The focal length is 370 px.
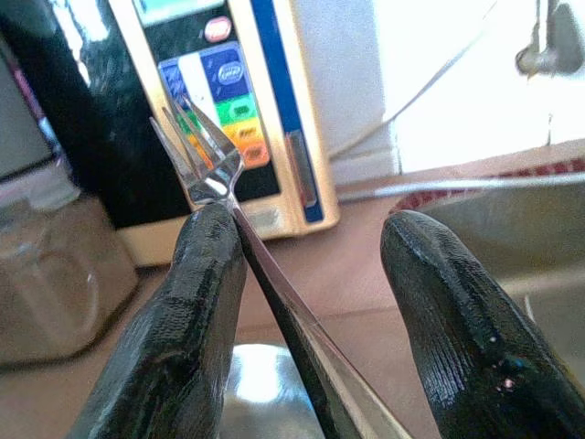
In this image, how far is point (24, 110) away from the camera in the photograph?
0.306 m

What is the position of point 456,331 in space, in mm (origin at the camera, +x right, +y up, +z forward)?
(29, -20, 65)

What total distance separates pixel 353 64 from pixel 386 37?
48 millimetres

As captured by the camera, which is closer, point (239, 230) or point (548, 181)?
point (239, 230)

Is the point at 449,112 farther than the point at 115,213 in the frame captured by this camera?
Yes

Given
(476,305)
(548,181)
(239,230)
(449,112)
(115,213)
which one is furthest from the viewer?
(449,112)

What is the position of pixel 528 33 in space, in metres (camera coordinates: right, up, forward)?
(0.266, 0.213, 0.419)

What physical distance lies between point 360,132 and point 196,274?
433 millimetres

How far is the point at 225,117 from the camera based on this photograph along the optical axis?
31.2 cm

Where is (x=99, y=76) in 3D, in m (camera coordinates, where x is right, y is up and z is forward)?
(-0.163, 0.118, 0.300)

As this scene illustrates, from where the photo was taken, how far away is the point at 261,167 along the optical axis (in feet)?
1.084

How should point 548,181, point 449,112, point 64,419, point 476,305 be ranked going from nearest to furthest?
point 476,305
point 64,419
point 548,181
point 449,112

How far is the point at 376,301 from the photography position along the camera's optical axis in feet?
0.929

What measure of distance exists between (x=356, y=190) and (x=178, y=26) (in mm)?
276

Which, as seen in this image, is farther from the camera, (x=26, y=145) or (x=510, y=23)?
(x=510, y=23)

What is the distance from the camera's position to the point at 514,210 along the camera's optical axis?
1.362ft

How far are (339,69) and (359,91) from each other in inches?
1.40

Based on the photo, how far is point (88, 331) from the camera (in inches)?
11.42

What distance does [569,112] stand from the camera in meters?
0.459

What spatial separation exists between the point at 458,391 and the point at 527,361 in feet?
0.053

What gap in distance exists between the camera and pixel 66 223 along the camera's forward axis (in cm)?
28.4

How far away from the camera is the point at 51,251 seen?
27.0 centimetres

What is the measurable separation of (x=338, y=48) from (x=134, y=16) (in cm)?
24.2
